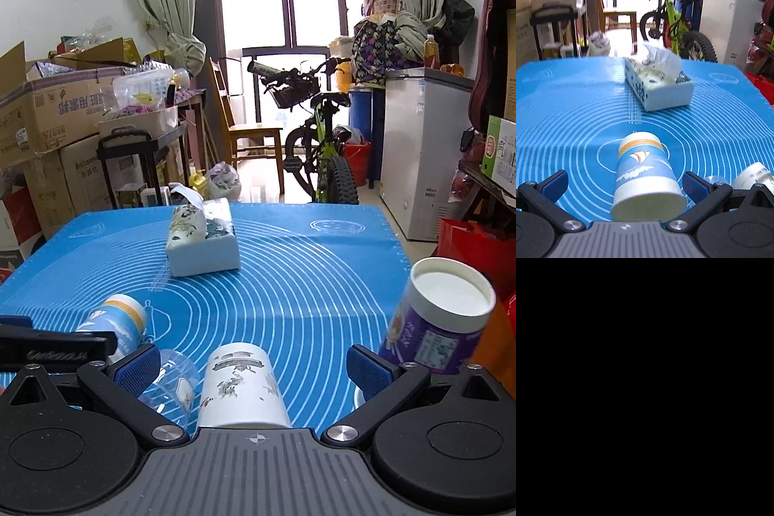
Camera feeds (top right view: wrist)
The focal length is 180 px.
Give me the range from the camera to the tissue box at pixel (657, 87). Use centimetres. 28
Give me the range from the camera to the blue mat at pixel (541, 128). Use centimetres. 26
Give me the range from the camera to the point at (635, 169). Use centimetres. 15
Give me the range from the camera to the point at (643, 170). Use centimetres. 15
